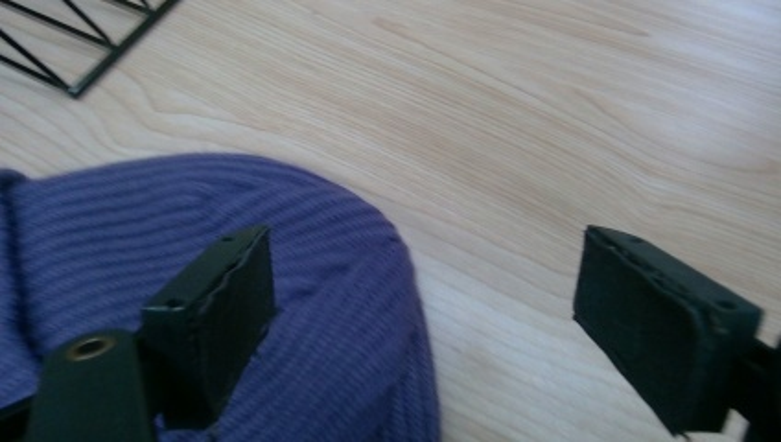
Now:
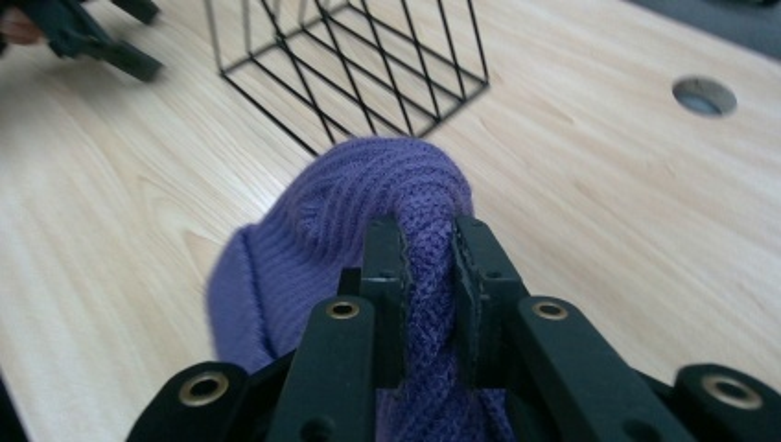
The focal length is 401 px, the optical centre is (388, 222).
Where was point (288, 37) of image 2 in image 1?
out of view
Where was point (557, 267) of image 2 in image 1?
[364, 127]
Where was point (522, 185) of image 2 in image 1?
[308, 38]
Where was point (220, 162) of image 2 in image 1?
out of view
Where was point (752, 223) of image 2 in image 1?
[583, 20]
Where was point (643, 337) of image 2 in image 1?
[478, 181]
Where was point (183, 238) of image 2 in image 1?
out of view
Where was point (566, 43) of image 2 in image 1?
out of view
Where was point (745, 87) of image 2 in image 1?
out of view
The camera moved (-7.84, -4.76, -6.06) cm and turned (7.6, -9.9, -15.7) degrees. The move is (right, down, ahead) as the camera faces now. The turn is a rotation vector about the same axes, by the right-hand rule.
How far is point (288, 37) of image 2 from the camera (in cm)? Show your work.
Same point in image 1: out of view, so can't triangulate
Depth by eye: about 39.7 cm
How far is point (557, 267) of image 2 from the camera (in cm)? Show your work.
Same point in image 1: (364, 127)
Lens distortion: small
Corrected for the turn = (364, 127) rotated by (-7.6, 9.9, 15.7) degrees = (452, 187)
Shift in x = 452 - 557 = -105 px
Pixels from centre = 452 - 388 = 64 px
Depth = (focal length * move right - pixels from centre * move ahead) / shift = (401 * (-7.84) - 64 * (-6.06)) / (-105) = (-3143.84 - (-387.84)) / (-105) = -2756 / (-105) = 26.2 cm
